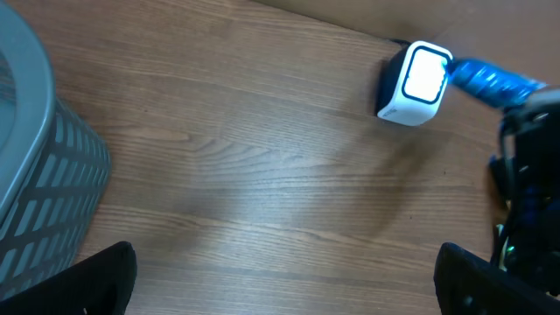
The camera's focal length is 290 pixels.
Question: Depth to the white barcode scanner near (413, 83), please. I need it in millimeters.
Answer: The camera is 460 mm from the white barcode scanner near (413, 83).

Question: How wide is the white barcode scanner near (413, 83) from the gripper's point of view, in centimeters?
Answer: Around 11.2 cm across.

